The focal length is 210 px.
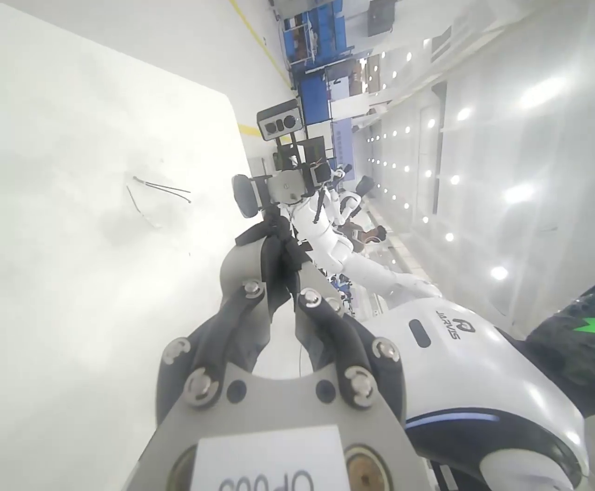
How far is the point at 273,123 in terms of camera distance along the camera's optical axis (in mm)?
304

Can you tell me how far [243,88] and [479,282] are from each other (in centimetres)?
559.8

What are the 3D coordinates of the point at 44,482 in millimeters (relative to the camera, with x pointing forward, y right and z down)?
(228, -266, 263)

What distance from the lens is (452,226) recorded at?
488.1cm

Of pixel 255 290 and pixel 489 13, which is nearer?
pixel 255 290

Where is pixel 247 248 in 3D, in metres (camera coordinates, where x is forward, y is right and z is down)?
(0.119, -0.022, 0.002)

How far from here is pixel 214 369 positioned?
0.206 ft

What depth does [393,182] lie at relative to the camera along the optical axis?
653.3 cm

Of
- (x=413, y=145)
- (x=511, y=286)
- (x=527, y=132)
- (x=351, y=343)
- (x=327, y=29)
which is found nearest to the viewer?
(x=351, y=343)

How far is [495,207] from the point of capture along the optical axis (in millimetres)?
3919

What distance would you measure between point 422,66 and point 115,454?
24.211ft

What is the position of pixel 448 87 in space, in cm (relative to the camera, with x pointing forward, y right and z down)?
(477.4, 374.8, -359.7)

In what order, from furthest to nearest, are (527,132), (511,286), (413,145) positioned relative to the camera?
(413,145) > (511,286) > (527,132)

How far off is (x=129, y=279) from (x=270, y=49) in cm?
518.0

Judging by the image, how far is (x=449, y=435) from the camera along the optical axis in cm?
33.5

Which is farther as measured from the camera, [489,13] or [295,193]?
[489,13]

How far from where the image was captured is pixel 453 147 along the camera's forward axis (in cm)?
474.4

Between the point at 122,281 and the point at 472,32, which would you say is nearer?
the point at 122,281

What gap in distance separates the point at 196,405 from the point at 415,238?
718.1 centimetres

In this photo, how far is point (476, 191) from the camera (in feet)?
14.047

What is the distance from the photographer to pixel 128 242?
34.9 centimetres

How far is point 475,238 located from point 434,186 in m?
1.731

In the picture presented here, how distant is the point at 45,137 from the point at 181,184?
8.90 inches
